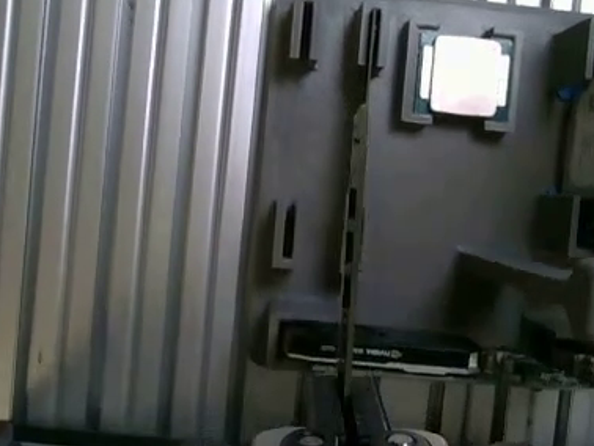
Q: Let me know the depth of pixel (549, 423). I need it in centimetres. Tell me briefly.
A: The camera is 37.5 cm from pixel (549, 423).
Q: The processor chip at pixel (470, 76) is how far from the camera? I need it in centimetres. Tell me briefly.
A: Approximately 33.9 cm.
